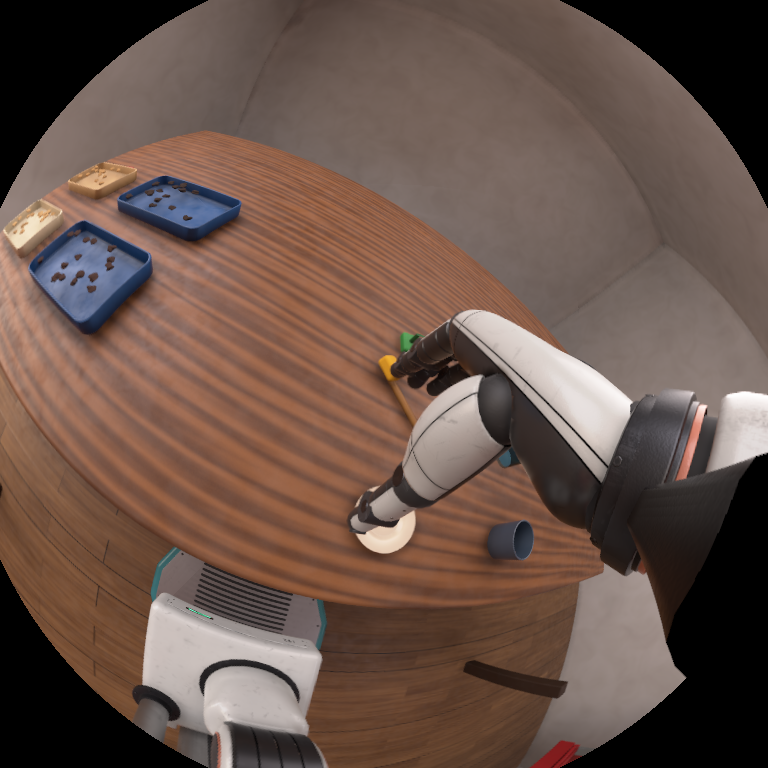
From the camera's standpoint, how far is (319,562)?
32.0 centimetres

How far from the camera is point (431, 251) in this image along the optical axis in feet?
3.427

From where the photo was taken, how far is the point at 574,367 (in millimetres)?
75

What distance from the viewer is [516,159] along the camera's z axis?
2.208m

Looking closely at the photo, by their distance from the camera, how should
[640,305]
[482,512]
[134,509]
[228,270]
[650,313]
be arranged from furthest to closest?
[640,305]
[650,313]
[482,512]
[228,270]
[134,509]

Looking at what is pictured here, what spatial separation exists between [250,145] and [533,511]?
2140mm

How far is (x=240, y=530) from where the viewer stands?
28.7 cm

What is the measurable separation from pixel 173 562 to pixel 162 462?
60.4 cm

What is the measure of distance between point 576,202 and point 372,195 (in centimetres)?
365.9

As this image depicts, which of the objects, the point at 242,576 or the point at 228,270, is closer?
the point at 242,576

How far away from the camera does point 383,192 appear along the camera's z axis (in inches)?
123.33

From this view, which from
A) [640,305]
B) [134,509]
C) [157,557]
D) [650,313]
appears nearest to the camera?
[134,509]

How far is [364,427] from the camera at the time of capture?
18.73 inches

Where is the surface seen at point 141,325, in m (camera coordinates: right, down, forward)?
(-0.455, -0.110, 0.314)

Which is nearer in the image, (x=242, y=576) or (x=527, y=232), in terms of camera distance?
(x=242, y=576)

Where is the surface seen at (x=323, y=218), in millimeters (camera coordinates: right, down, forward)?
(-213, -583, 748)

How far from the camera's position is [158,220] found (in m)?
0.371

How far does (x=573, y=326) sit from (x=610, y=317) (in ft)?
2.678

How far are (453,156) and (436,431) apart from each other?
408.3cm

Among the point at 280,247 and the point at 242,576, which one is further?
the point at 280,247

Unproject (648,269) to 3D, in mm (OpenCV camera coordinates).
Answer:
(4505, -1950, 2298)

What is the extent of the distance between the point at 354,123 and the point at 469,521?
4.441m

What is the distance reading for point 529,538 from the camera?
1.547ft
